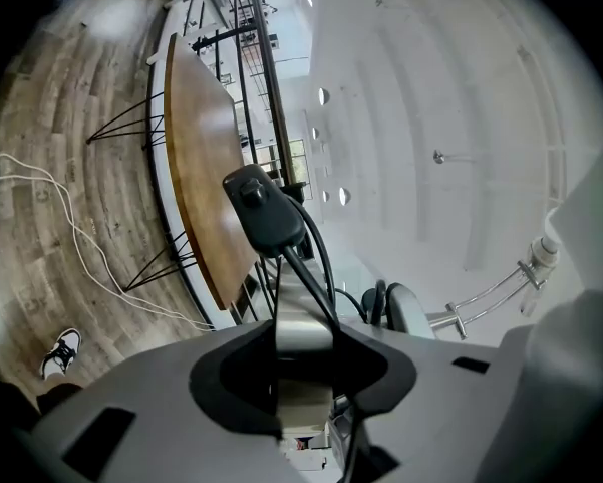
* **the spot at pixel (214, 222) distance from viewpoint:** 45.1 cm.
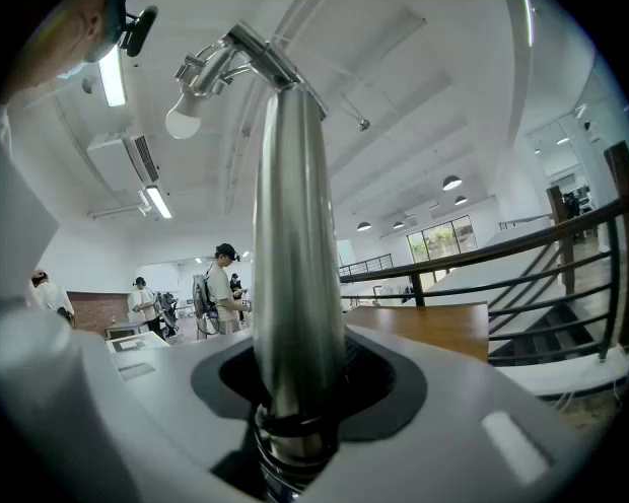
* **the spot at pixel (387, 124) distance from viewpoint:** 249.1 cm.
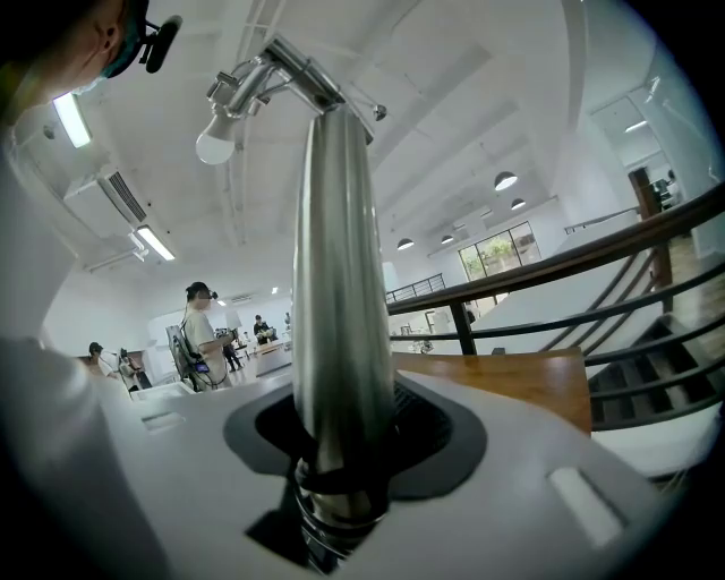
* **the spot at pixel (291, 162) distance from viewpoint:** 243.0 cm.
